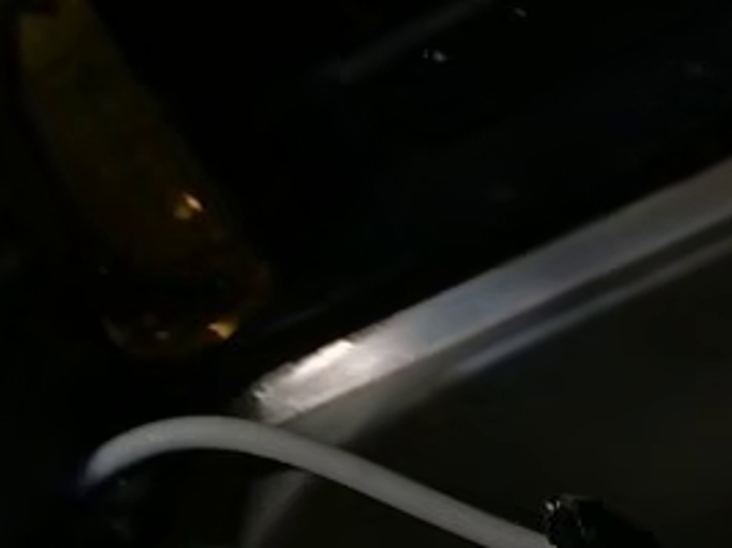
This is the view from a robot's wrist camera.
How far does the spot at 563,521 lie from the point of view of this shot? Report lengths in inches. Roughly is fine. Answer: In camera coordinates, the spot at 563,521 has a depth of 4 inches.
What's the z-distance of the spot at 472,319 from the camera? Report lengths in inches. Roughly is fine. Answer: The photo places the spot at 472,319 at a depth of 15 inches.
Depth reading at the spot at 667,412? Report lengths in inches. Roughly is fine. Answer: The spot at 667,412 has a depth from the camera of 15 inches.
How far away from the viewer does the spot at 472,190 sit? Report lengths in inches. Roughly is fine. Answer: Seen from the camera, the spot at 472,190 lies at a depth of 17 inches.
